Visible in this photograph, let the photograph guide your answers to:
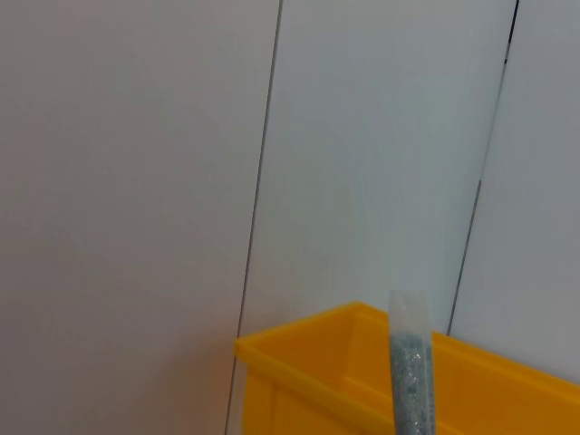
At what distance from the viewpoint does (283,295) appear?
0.44 m

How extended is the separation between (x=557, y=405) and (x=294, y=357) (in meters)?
0.17

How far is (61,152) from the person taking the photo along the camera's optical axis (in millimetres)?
278

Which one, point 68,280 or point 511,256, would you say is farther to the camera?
point 511,256

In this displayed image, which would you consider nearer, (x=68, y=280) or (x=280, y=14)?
(x=68, y=280)

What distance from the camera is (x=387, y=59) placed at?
0.47m

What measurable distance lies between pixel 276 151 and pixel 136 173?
116mm

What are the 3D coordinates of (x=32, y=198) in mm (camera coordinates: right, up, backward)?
(-123, 11, -273)

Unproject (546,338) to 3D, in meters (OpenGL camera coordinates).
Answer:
(0.309, -0.141, -0.659)

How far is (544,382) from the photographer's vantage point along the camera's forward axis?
0.35 m

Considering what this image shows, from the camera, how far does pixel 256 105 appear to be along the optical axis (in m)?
0.37

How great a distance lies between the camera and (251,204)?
390 millimetres

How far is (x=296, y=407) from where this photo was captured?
1.028 ft

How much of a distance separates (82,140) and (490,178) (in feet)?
1.75

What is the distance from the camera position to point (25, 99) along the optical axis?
10.22 inches

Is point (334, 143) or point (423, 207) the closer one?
point (334, 143)

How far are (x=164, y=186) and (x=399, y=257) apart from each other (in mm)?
319

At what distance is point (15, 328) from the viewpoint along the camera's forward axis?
11.12 inches

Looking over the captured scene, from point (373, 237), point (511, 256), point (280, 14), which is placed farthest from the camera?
point (511, 256)

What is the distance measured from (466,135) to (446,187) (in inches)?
2.52

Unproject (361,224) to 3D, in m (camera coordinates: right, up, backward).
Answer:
(0.071, -0.004, -0.505)

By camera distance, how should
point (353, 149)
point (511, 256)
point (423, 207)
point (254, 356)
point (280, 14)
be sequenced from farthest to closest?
point (511, 256), point (423, 207), point (353, 149), point (280, 14), point (254, 356)

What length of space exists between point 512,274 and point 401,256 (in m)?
0.18
